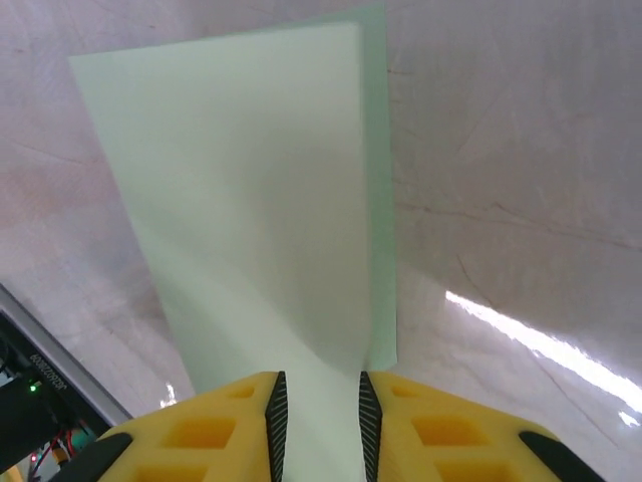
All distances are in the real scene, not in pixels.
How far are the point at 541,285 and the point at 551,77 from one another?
0.046 m

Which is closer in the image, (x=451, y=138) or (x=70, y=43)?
(x=451, y=138)

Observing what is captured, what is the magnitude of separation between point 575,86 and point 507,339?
62 millimetres

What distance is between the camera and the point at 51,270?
26.1 cm

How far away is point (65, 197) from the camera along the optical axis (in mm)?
212

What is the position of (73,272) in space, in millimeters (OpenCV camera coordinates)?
(-150, 19, 242)

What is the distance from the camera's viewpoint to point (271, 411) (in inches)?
2.98

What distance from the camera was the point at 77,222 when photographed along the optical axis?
0.214 metres

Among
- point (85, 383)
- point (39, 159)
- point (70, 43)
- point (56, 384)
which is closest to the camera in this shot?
point (70, 43)

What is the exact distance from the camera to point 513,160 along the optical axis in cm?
8.8

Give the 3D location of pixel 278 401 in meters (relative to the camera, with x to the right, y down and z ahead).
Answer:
(-0.008, 0.034, 0.084)

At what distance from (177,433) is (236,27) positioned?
107 mm

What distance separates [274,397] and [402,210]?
5.8 cm

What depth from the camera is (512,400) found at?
10.9cm

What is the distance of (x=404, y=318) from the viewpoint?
0.390 feet

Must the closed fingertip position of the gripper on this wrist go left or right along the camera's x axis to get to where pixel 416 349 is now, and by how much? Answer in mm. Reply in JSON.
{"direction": "right", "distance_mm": 29}

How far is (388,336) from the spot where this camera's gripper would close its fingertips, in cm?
3.6

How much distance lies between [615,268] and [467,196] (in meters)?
0.034

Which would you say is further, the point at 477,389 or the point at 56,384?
the point at 56,384

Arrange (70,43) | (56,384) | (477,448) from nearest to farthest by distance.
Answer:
(477,448)
(70,43)
(56,384)

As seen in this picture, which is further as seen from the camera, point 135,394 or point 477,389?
point 135,394

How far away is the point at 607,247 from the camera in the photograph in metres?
0.083

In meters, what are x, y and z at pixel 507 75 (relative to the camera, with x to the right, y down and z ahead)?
(0.040, -0.035, 0.082)

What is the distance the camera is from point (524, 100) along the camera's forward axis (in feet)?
0.270

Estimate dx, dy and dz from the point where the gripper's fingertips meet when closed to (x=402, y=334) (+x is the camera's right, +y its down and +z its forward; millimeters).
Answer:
(25, -7, 29)

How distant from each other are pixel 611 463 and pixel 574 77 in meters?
0.095

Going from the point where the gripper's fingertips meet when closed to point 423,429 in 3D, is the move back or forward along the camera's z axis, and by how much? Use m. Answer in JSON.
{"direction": "back", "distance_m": 0.024}
